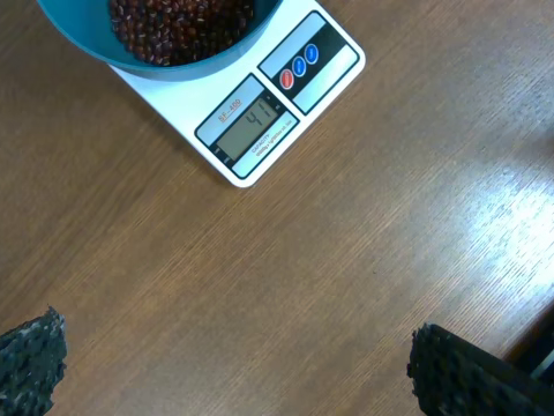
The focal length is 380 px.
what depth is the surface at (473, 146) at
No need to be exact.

Its depth is about 13 inches.

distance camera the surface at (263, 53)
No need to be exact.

12 inches, roughly.

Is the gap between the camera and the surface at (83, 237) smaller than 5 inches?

no

